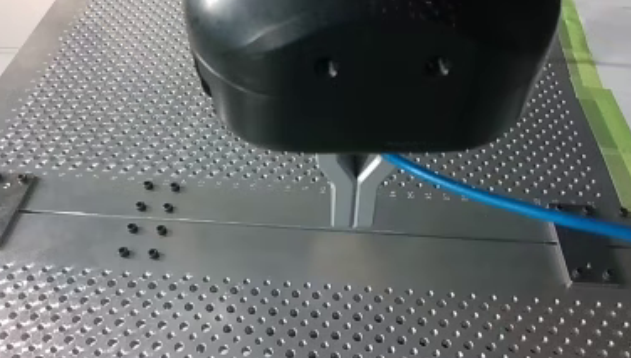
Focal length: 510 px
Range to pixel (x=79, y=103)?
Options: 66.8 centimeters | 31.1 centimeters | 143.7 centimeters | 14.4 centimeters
66.8 centimeters

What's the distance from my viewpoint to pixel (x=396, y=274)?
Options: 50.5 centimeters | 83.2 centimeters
50.5 centimeters

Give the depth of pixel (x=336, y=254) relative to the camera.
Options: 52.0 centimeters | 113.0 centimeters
52.0 centimeters

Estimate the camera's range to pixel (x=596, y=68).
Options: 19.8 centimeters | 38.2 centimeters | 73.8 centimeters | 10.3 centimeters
73.8 centimeters

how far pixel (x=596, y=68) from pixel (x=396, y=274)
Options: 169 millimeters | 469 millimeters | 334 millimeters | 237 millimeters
469 millimeters

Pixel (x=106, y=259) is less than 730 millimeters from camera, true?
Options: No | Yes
Yes

